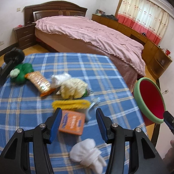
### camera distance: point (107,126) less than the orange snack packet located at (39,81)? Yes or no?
yes

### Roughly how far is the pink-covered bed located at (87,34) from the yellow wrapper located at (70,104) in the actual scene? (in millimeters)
914 mm

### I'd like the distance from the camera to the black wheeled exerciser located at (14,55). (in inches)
8.2 in

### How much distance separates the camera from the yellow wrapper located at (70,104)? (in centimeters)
16.3 cm

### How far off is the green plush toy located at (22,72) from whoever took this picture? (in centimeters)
20.3 cm

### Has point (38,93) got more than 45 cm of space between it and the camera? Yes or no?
no

